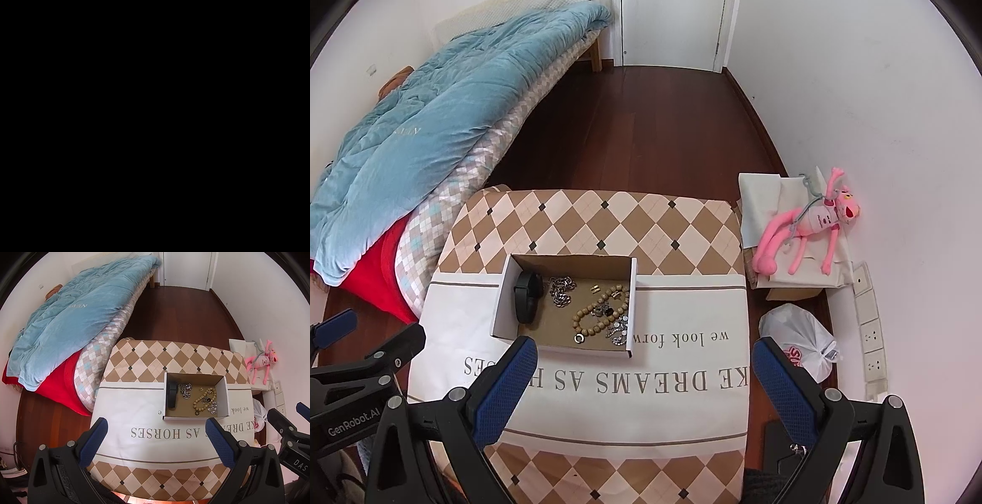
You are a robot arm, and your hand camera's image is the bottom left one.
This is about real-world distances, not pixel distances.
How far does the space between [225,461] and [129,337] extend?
621 mm

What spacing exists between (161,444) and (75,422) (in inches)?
32.26

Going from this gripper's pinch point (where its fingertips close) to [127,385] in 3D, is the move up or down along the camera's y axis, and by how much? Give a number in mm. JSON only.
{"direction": "up", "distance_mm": 29}

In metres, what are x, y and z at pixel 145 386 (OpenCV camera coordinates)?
(-0.034, 0.009, 0.390)

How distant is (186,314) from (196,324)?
202 mm

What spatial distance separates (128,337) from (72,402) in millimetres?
439

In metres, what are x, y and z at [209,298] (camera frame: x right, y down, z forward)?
(0.921, -1.462, 1.490)

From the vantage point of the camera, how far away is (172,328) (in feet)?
3.751

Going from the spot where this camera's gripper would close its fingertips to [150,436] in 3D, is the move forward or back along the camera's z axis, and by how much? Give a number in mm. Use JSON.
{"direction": "forward", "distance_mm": 195}

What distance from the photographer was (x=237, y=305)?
94.3 cm

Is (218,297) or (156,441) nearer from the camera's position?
(156,441)

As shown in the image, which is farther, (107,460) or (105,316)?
(105,316)

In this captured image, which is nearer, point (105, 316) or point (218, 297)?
point (105, 316)

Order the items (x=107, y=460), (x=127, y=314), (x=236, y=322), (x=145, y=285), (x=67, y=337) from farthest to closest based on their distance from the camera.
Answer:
1. (x=236, y=322)
2. (x=145, y=285)
3. (x=127, y=314)
4. (x=67, y=337)
5. (x=107, y=460)

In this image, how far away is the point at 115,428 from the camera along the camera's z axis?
0.336 metres

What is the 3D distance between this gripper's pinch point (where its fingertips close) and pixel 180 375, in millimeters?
222

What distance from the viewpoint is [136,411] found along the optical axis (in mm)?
358

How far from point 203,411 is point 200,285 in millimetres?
2396

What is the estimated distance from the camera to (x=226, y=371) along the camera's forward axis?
0.401 metres

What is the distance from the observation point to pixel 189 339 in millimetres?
1073

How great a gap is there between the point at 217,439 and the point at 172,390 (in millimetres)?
244

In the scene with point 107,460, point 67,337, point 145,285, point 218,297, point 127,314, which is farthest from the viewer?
point 218,297

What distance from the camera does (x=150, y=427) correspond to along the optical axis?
0.337 metres

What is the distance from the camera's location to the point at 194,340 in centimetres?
106.9

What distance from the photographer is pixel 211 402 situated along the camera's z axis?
1.151 feet

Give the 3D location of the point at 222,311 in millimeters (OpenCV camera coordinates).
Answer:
(981, -1080, 1323)

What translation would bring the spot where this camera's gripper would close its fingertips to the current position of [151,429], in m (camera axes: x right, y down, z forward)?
(-0.013, 0.099, 0.204)
